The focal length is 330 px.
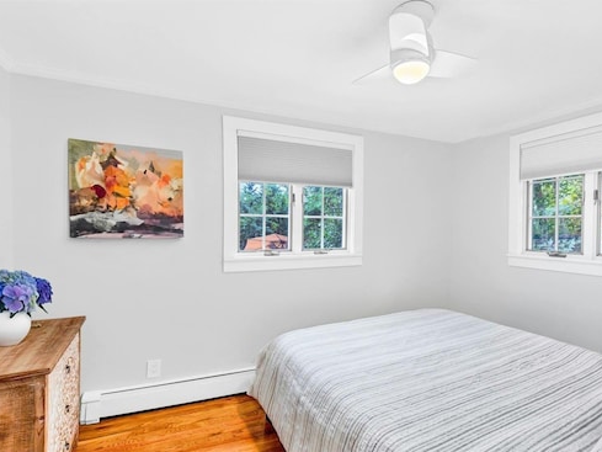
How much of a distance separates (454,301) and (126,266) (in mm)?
3272

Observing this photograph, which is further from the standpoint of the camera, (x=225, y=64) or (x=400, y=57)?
(x=225, y=64)

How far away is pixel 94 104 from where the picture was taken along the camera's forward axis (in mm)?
2178

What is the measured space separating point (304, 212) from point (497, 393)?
1.94 m

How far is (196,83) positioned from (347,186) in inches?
62.9

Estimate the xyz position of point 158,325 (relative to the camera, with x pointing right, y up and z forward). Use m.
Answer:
(-1.05, -0.73, 2.38)

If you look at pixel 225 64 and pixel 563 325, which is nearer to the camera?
pixel 225 64

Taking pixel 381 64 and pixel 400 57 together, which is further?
pixel 381 64

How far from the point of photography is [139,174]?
2268 millimetres

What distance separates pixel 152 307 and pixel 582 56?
123 inches

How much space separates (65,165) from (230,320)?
1.61 meters

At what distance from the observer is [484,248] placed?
3.42 metres

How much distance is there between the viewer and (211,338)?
2564 mm

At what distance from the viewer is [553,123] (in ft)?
9.53

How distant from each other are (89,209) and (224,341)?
1384 millimetres

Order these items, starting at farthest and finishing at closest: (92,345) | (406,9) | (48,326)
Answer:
1. (92,345)
2. (48,326)
3. (406,9)

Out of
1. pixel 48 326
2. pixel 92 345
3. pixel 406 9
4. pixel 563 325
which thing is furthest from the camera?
pixel 563 325

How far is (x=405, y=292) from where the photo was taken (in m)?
3.48

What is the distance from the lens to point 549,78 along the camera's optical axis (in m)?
2.28

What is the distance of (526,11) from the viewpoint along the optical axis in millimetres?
1577

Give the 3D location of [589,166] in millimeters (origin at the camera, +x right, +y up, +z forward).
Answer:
(2206, 455, 2691)

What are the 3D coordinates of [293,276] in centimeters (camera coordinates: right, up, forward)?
(-7, -44, 289)

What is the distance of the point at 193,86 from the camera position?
7.65ft
